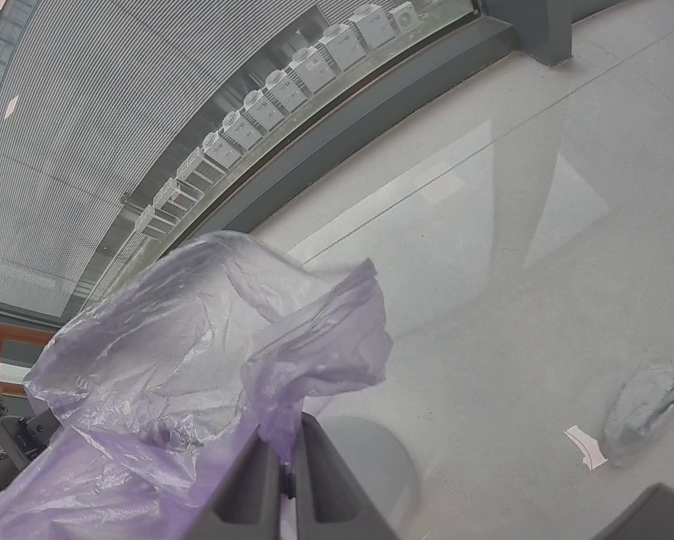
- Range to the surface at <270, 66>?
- Approximately 0.354 metres.
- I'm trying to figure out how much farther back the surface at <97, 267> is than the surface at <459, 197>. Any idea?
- Approximately 0.194 metres.
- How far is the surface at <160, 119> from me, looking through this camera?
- Approximately 0.350 metres.
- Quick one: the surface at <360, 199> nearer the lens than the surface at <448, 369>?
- Nope.
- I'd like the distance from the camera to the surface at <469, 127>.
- Approximately 0.351 metres.
